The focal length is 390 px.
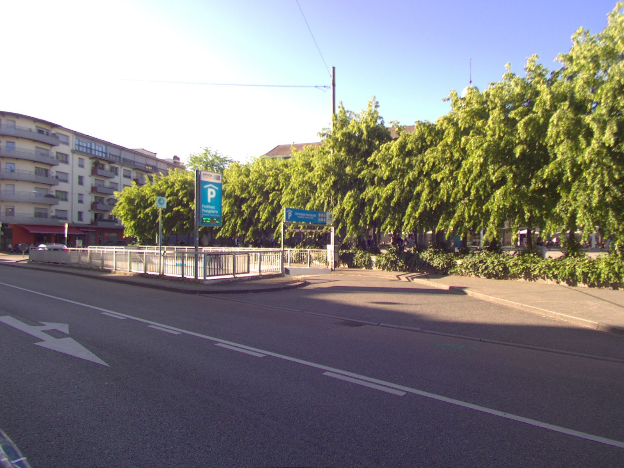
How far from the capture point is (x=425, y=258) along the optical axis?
1703 centimetres

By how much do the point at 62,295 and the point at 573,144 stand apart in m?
15.1

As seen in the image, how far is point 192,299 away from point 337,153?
12.0m

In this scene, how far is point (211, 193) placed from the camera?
14.5 metres

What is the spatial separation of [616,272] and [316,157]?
14.7 meters

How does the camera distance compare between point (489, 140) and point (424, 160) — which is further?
point (489, 140)

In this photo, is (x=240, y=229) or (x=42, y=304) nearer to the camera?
(x=42, y=304)

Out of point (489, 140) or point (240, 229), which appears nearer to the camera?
point (489, 140)

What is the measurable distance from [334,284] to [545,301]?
6.68 m

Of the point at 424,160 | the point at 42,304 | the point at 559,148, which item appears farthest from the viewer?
the point at 424,160

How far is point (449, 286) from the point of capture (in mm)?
12604

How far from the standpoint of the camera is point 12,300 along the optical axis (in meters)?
9.80

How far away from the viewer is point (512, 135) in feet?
43.4

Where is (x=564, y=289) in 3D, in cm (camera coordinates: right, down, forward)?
(727, 157, 1154)

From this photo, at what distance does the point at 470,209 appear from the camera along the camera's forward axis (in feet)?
48.4

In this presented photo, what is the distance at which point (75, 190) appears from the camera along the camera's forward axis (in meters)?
59.8

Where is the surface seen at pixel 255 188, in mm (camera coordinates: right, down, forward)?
(-3958, -3113, 27121)

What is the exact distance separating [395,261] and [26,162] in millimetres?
55767

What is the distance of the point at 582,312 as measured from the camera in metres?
8.21

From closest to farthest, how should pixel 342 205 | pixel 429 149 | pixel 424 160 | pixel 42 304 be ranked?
1. pixel 42 304
2. pixel 424 160
3. pixel 429 149
4. pixel 342 205

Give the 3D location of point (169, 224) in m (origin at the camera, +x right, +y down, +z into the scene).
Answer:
(-12.33, -0.82, 33.04)

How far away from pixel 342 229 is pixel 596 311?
528 inches

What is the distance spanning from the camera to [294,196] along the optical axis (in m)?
23.9
